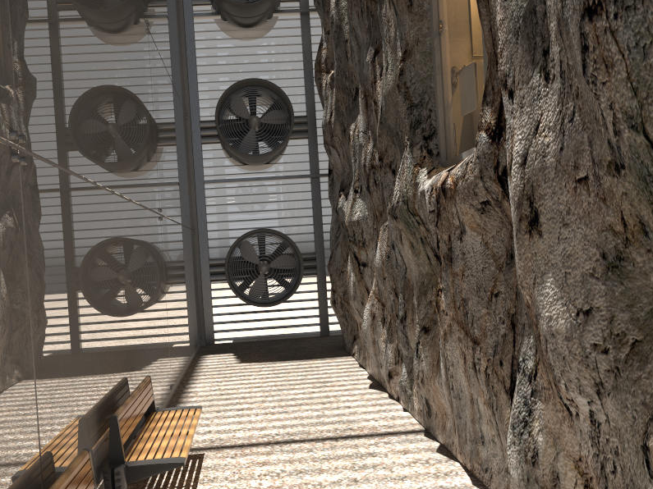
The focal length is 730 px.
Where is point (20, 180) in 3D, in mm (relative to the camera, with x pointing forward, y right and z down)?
(3763, -1600, -332)

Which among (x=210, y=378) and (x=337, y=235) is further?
(x=337, y=235)

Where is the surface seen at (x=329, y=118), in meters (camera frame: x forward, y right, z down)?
(13.12, 0.06, -2.25)

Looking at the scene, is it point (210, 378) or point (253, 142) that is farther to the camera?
point (253, 142)

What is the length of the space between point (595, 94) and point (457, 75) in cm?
342

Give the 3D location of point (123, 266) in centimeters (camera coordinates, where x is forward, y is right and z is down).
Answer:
(668, -188, 20)

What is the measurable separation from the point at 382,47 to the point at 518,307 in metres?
4.93

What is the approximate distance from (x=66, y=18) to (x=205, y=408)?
5450 mm

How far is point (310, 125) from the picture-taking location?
53.3 ft

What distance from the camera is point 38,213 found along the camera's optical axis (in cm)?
405

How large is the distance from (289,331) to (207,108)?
5273 millimetres

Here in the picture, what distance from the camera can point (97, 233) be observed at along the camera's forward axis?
18.4 feet

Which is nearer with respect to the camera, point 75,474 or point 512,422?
point 75,474

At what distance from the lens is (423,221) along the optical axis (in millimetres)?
6790

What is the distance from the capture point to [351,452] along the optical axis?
674 cm

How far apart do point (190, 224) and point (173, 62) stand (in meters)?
3.32

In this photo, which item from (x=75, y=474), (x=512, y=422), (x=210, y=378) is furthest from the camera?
(x=210, y=378)

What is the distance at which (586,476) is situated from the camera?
395cm

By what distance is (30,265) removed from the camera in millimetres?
3842

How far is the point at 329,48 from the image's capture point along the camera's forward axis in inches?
535

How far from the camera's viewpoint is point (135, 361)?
22.8 ft

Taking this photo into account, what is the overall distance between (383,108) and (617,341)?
5.23 metres

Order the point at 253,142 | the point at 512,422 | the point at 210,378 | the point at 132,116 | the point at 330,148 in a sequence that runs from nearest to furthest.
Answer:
the point at 512,422 < the point at 132,116 < the point at 210,378 < the point at 330,148 < the point at 253,142
